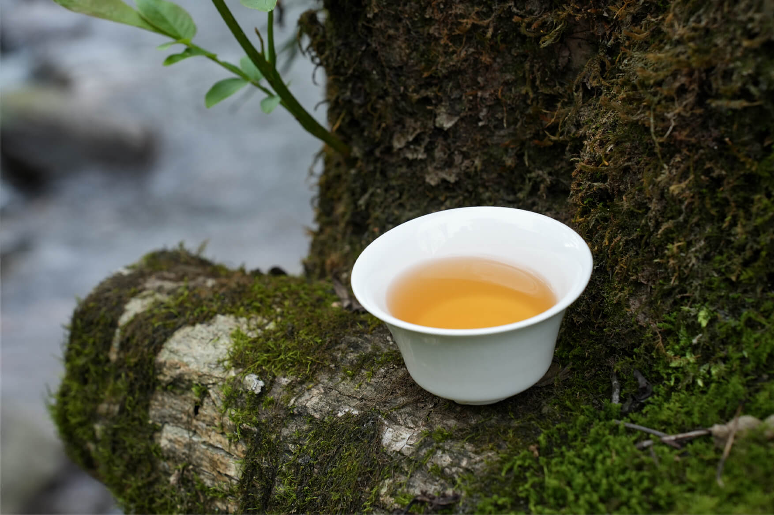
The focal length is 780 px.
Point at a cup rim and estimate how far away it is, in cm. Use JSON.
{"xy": [478, 331], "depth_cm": 21.7}
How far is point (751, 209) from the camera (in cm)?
22.1
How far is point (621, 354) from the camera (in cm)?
25.8
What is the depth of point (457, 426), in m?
0.25
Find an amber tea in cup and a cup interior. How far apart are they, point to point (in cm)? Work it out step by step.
Amber tea in cup: at (467, 293), depth ≈ 25.3 cm
Cup interior: at (479, 241), depth ≈ 26.6 cm
Offset across the image ≈ 1.8 cm
Depth offset = 26.6 - 25.3 = 1.3 cm
Straight-line distance = sqrt(offset across the image^2 + depth offset^2) = sqrt(1.8^2 + 1.3^2) = 2.2 cm
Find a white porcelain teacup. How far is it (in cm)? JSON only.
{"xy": [484, 346], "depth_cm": 22.4}
